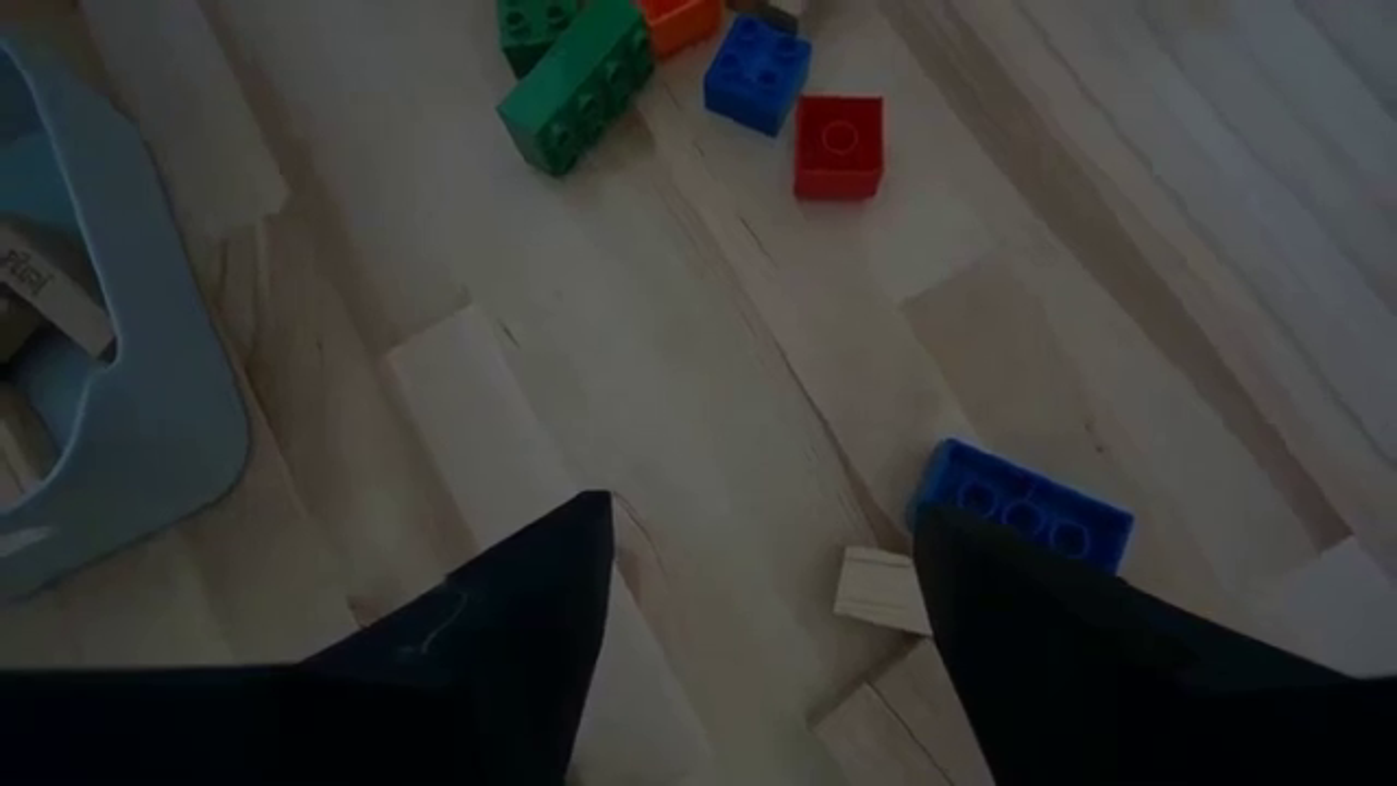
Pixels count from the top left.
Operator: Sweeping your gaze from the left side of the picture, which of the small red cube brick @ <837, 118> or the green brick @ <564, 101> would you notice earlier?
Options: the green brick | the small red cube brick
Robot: the green brick
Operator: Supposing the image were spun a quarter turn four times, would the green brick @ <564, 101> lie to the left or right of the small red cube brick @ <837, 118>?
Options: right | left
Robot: left
